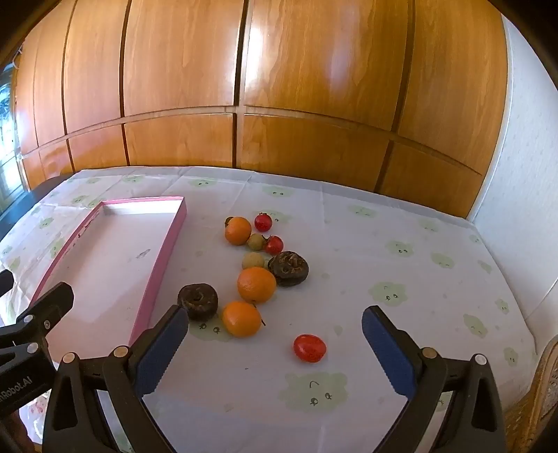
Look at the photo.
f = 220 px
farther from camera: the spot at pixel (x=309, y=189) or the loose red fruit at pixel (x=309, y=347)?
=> spot at pixel (x=309, y=189)
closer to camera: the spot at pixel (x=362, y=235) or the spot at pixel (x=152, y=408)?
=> spot at pixel (x=152, y=408)
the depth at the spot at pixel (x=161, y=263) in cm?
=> 23.9
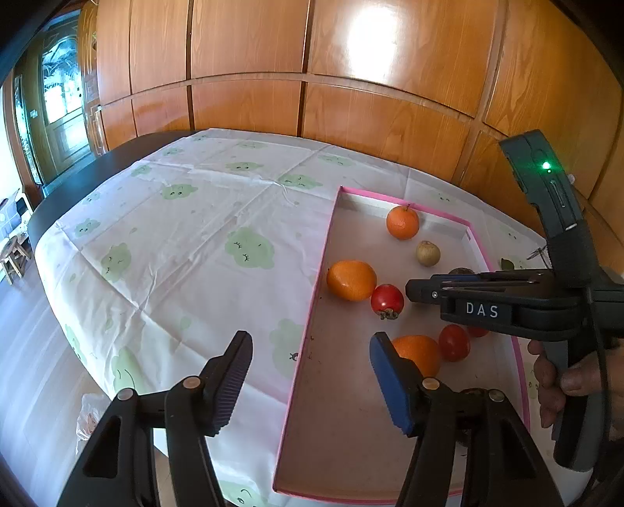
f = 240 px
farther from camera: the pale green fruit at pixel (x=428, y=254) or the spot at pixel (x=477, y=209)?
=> spot at pixel (x=477, y=209)
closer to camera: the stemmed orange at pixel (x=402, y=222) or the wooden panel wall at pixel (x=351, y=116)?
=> stemmed orange
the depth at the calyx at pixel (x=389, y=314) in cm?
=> 17.7
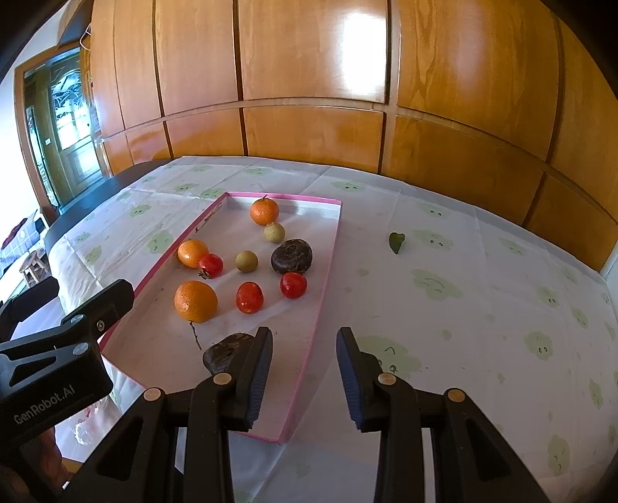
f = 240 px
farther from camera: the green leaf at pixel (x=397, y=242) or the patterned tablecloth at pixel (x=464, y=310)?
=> green leaf
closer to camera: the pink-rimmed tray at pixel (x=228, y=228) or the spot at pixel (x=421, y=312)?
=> spot at pixel (x=421, y=312)
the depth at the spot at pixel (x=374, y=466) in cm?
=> 12.5
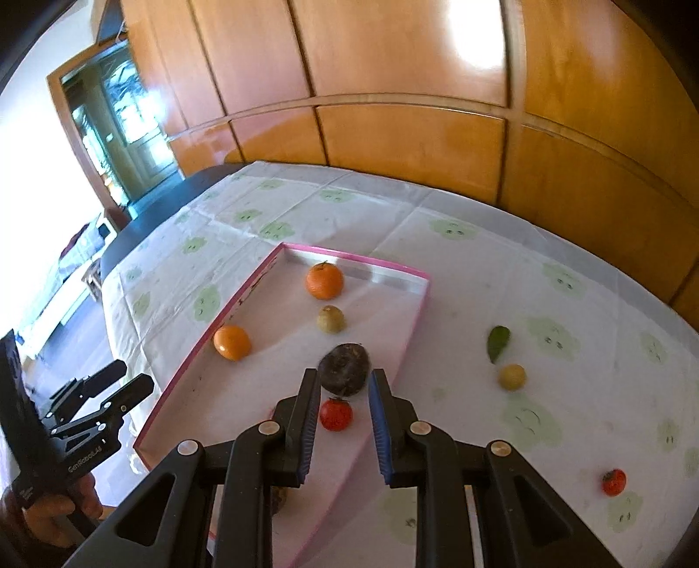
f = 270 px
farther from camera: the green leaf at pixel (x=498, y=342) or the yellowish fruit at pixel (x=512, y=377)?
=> green leaf
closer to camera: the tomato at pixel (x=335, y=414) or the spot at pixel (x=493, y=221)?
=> tomato at pixel (x=335, y=414)
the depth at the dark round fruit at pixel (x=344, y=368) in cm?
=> 21.2
